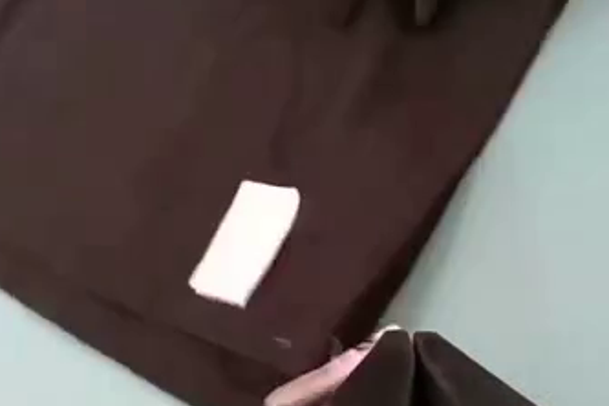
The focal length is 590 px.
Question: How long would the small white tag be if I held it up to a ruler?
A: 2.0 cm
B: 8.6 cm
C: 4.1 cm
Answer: C: 4.1 cm

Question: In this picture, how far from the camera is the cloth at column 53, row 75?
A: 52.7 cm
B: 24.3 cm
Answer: B: 24.3 cm

